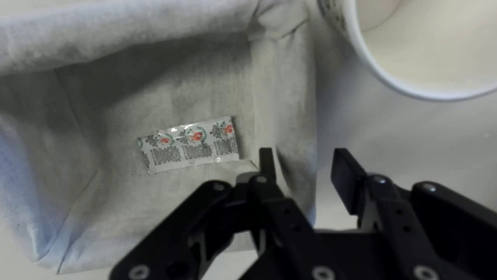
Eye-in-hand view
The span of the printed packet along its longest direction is 73 millimetres.
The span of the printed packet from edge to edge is 34 millimetres.
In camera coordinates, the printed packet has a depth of 218 millimetres.
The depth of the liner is 132 millimetres.
